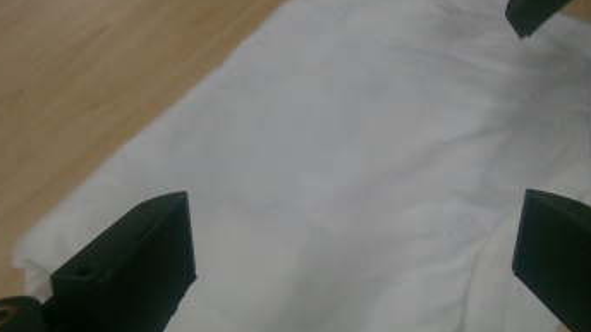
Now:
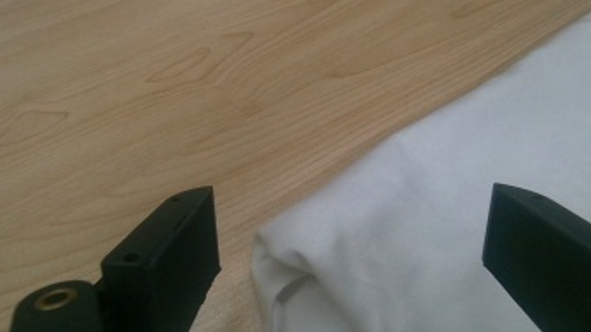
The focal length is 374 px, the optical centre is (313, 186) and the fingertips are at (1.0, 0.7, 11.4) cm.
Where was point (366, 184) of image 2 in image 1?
[93, 194]
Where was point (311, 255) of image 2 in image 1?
[41, 261]
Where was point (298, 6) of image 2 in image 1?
[61, 53]
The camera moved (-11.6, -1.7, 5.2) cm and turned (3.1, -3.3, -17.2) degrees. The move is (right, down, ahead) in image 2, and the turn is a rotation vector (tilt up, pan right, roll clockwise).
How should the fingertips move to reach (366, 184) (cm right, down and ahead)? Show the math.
In image 1: (93, 194)
Lens distortion: small
Without the rotation = (93, 194) rotated by (-3.1, 3.3, 17.2) degrees = (125, 153)
Parallax in x = 125 − 366 = -241 px
Pixels from centre = 125 − 313 = -188 px
Depth = (focal length × move right − pixels from centre × move ahead) ÷ parallax = (374 × (-11.6) − (-188) × 5.2) ÷ (-241) = (-4338.4 − (-977.6)) ÷ (-241) = -3360.8 ÷ (-241) = 13.9 cm
Right of the camera = (x − centre x) × depth ÷ focal length = (366 − 313) × 13.9 ÷ 374 = 2.0 cm
Down from the camera = (y − centre y) × depth ÷ focal length = (184 − 186) × 13.9 ÷ 374 = -0.1 cm
Offset = (right, down, depth) − fingertips = (2.0, -0.1, 13.9) − (1.0, 0.7, 11.4) = (1.0, -0.8, 2.5) cm
If I closed now, would that point be between the fingertips? no
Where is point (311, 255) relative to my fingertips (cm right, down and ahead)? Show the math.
In image 1: (41, 261)
Lens distortion: small
Without the rotation = (41, 261) rotated by (-3.1, 3.3, 17.2) degrees = (58, 200)
Parallax in x = 58 − 311 = -253 px
Pixels from centre = 58 − 313 = -255 px
Depth = (focal length × move right − pixels from centre × move ahead) ÷ parallax = (374 × (-11.6) − (-255) × 5.2) ÷ (-253) = (-4338.4 − (-1326)) ÷ (-253) = -3012.4 ÷ (-253) = 11.9 cm
Right of the camera = (x − centre x) × depth ÷ focal length = (311 − 313) × 11.9 ÷ 374 = -0.1 cm
Down from the camera = (y − centre y) × depth ÷ focal length = (255 − 186) × 11.9 ÷ 374 = 2.2 cm
Offset = (right, down, depth) − fingertips = (-0.1, 2.2, 11.9) − (1.0, 0.7, 11.4) = (-1.1, 1.5, 0.5) cm
If I closed now, would that point be between the fingertips? maybe
